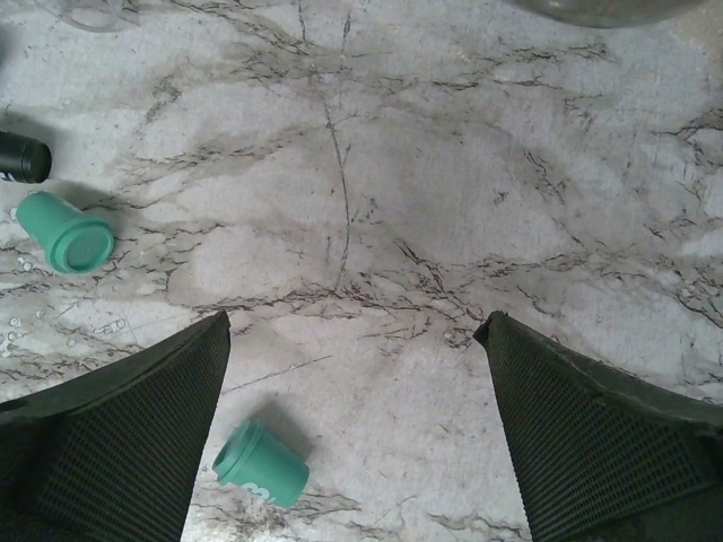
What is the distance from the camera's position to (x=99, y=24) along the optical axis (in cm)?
27.7

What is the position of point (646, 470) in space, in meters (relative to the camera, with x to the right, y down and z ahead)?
(0.043, 0.030, 0.066)

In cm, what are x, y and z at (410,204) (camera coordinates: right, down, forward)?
(2.9, -4.3, 27.6)

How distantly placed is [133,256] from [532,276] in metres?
0.241

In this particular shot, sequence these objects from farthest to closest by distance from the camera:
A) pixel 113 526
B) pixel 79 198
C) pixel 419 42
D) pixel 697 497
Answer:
pixel 419 42, pixel 79 198, pixel 113 526, pixel 697 497

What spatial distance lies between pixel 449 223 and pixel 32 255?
0.814 feet

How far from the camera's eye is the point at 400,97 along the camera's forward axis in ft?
0.934

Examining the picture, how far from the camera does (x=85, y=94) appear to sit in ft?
0.889

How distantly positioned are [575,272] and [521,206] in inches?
2.12

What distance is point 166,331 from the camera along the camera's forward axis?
25.6 cm

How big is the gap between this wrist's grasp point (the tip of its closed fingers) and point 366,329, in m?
0.116

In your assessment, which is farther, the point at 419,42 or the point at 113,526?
the point at 419,42

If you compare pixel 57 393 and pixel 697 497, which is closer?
pixel 697 497

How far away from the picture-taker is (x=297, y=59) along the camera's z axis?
283 millimetres

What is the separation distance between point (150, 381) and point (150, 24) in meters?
0.276

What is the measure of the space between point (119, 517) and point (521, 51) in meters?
0.326

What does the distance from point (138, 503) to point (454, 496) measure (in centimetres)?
21.0

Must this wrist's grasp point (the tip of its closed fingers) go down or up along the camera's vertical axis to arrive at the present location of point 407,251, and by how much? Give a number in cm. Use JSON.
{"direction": "up", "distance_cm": 3.2}

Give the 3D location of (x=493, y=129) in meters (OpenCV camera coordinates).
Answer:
(0.083, -0.094, 0.286)

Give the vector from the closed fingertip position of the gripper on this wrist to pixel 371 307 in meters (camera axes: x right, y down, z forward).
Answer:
(0.010, 0.002, 0.117)

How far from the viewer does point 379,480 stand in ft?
0.831

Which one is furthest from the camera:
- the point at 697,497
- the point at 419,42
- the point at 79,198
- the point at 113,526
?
the point at 419,42

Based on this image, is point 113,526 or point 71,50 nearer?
point 113,526

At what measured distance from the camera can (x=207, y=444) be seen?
0.250 metres

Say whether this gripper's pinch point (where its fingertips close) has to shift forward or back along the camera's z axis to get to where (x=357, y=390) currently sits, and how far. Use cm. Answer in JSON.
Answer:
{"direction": "forward", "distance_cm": 11.0}

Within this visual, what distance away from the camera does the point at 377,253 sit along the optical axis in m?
0.270

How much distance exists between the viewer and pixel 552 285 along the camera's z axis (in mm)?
275
